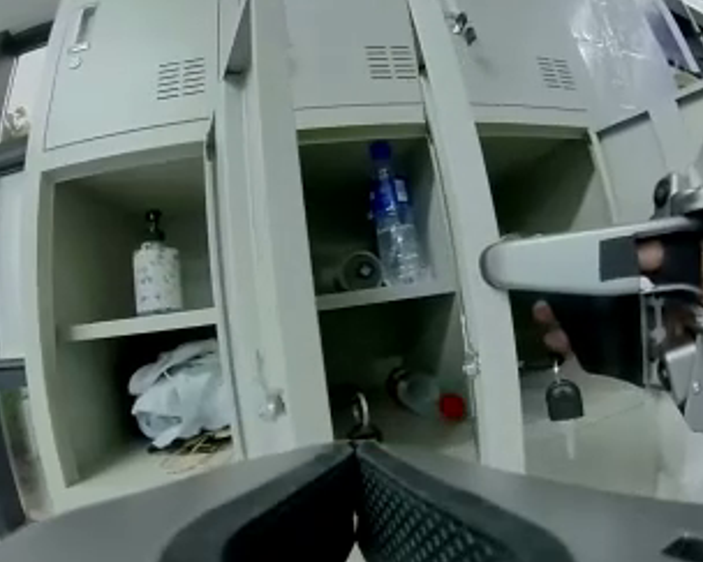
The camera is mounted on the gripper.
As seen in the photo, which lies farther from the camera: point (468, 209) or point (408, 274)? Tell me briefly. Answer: Ranking point (468, 209) and point (408, 274) by depth, the farther comes out as point (408, 274).
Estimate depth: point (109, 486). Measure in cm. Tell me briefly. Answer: The estimated depth of point (109, 486) from the camera is 36.4 cm.
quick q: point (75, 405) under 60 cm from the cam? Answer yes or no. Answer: yes
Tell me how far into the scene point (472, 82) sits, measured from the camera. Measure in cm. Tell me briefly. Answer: Looking through the camera, point (472, 82) is about 45.9 cm away.
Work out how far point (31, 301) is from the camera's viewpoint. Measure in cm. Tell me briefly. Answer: Point (31, 301) is at a depth of 35.7 cm.
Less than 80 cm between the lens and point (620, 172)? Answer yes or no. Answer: yes
